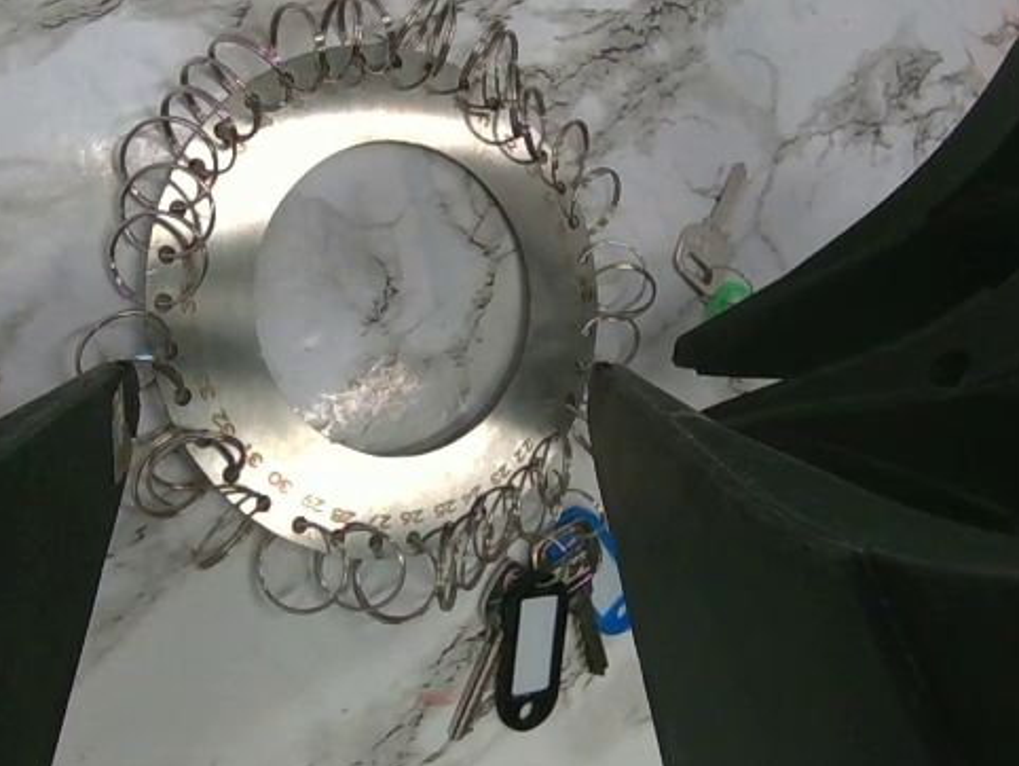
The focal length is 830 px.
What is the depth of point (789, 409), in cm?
19.9
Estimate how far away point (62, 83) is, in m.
0.189
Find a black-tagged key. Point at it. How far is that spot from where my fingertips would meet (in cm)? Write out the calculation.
Where the fingertips would meet: pixel (359, 383), depth: about 14.9 cm
Black-tagged key: pixel (538, 597), depth: about 24.8 cm
Ahead = object depth - fingertip depth = 24.8 - 14.9 = 9.9 cm
Right of the fingertips: about 4.9 cm
Down from the fingertips: about 7.7 cm
Straight-line distance = sqrt(ahead^2 + right^2 + down^2) = sqrt(9.9^2 + 4.9^2 + 7.7^2) = 13.5 cm
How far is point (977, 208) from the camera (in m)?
0.186
